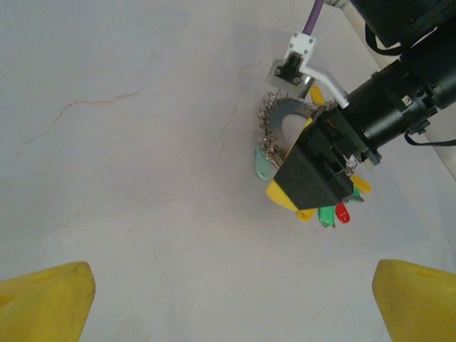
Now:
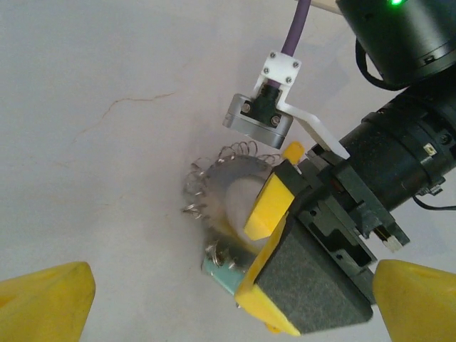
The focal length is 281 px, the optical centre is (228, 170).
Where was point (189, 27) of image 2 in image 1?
[156, 17]
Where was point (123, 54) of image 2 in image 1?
[78, 49]
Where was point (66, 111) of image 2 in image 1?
[8, 119]
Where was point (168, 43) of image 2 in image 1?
[131, 35]
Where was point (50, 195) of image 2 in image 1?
out of view
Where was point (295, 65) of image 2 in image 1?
moved
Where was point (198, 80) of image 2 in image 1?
[166, 77]
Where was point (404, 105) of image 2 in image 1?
moved
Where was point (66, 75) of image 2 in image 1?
[7, 75]
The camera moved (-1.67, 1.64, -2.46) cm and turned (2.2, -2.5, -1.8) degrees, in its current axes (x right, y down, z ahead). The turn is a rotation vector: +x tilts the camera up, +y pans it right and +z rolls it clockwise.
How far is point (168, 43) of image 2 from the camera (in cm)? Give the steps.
In image 1: (131, 35)
Lens distortion: small
With the camera's turn undone = (131, 35) rotated by (-2.2, 2.5, 1.8) degrees = (150, 47)
Parallax in x = 150 - 168 = -18 px
Pixels from centre = 150 - 228 = -78 px
Depth = (focal length * move right - pixels from centre * move ahead) / parallax = (281 * (-1.67) - (-78) * (-2.46)) / (-18) = (-469.27 - 191.88) / (-18) = -661.15 / (-18) = 36.7 cm
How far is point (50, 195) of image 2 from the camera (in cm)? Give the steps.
In image 1: out of view, so can't triangulate
Depth ~ 21.8 cm
